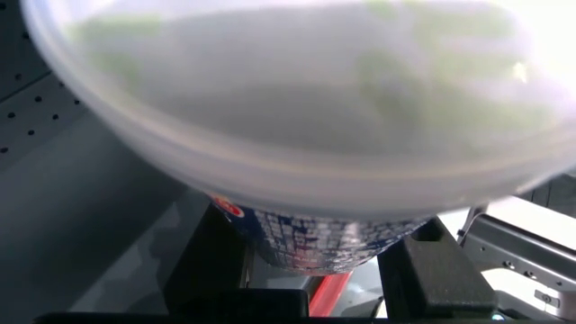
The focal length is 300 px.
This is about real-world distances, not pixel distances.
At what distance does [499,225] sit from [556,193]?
3.65 inches

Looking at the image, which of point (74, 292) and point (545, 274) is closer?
point (74, 292)

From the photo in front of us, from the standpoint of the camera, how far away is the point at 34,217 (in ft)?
0.743

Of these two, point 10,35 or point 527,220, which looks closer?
point 10,35

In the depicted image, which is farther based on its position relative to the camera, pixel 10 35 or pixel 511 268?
pixel 511 268

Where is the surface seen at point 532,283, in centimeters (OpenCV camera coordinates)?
(26.5, 12.9, 31.3)

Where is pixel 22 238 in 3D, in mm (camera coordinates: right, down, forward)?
(-200, 55, 218)

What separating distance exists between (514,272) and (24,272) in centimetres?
45.7

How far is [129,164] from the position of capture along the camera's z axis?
0.862 ft

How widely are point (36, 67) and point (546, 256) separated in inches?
20.81

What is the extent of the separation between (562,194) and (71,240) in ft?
1.711

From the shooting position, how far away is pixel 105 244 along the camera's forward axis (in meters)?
0.226

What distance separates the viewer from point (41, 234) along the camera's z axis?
22.1cm

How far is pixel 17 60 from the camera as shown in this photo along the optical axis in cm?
22.3

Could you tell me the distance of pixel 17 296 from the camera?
0.199m

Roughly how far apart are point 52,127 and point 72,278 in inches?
5.48

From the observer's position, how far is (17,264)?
209 millimetres

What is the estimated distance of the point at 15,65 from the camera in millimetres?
223

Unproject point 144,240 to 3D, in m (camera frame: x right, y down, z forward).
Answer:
(-0.114, 0.061, 0.232)

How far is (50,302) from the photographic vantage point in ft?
0.658

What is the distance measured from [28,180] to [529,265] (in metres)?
0.502
